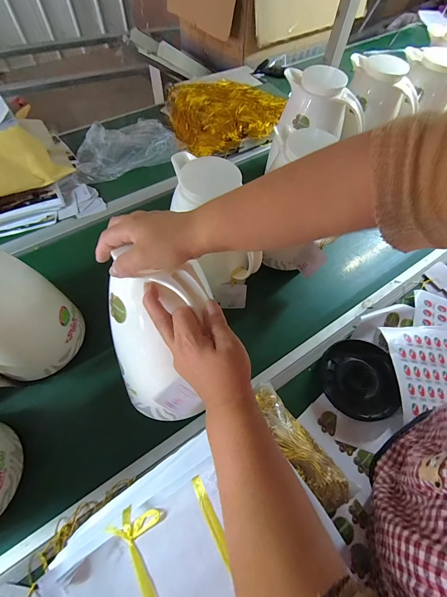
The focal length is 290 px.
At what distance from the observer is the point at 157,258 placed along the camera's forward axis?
11.46 inches

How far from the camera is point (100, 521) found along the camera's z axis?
36.1 centimetres

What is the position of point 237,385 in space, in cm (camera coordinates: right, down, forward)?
(1.4, 8.3, 27.8)

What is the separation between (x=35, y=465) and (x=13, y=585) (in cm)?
13.8

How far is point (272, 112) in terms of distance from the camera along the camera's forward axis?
33.55 inches

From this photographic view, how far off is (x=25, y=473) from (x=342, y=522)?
48.8 cm

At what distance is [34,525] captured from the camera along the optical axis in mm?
414

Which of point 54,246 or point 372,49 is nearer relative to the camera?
point 54,246

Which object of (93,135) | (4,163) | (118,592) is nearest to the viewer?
(118,592)

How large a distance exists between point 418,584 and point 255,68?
138.8 cm

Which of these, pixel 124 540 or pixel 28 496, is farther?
pixel 28 496

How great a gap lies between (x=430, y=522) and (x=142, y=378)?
0.33 m

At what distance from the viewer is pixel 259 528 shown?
0.23m

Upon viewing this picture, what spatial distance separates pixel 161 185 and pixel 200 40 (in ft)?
2.81

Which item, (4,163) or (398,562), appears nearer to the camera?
(398,562)

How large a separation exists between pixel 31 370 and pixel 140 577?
33.3 cm

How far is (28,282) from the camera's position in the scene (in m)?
0.43

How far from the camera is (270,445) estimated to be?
27.2 cm

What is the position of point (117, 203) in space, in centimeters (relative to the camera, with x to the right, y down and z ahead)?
(-26.4, -23.8, 72.4)

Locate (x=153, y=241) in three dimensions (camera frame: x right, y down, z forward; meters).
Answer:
(-0.068, -0.056, 0.285)

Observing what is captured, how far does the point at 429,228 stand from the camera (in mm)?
258

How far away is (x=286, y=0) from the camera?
0.98 meters

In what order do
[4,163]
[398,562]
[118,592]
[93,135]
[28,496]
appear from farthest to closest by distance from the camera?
[93,135], [4,163], [28,496], [118,592], [398,562]
